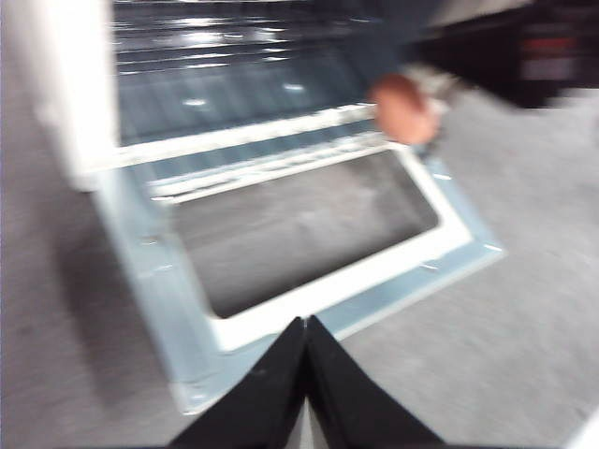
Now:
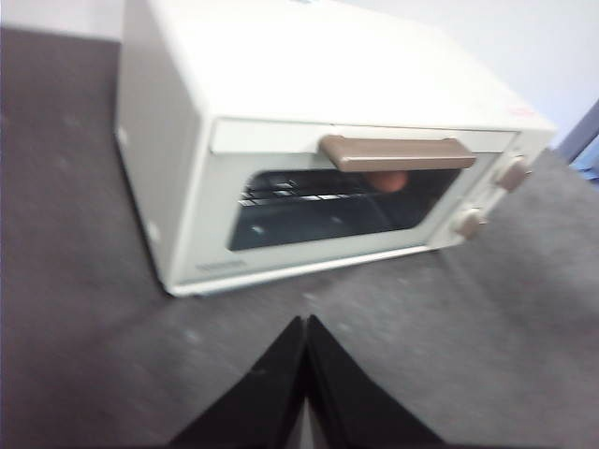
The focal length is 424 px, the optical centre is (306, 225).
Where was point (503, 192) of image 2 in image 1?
hidden
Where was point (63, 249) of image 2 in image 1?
out of view
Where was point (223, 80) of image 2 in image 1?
out of view
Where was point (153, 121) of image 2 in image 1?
out of view
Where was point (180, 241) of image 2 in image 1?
[75, 128]
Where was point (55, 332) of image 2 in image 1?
out of view
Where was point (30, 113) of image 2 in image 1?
out of view
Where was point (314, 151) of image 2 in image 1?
out of view
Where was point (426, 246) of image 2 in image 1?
hidden
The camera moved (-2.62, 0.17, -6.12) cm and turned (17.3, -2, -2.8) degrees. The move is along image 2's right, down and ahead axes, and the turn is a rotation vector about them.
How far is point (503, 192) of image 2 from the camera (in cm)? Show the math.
In image 1: hidden, so can't triangulate
Depth ≈ 47.1 cm
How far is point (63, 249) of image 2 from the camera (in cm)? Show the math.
In image 1: out of view, so can't triangulate
Depth ≈ 37.2 cm
